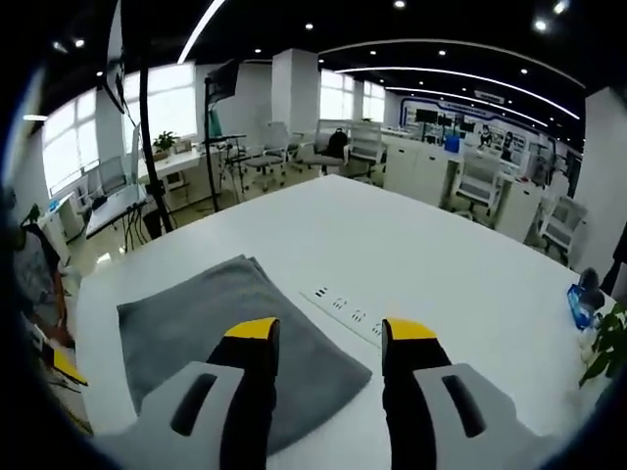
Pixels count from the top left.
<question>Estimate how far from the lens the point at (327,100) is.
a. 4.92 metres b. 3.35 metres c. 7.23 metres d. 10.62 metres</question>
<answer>a</answer>
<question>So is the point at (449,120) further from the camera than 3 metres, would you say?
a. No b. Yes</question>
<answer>b</answer>
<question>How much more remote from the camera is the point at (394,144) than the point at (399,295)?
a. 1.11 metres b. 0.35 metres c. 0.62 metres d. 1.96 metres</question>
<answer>d</answer>
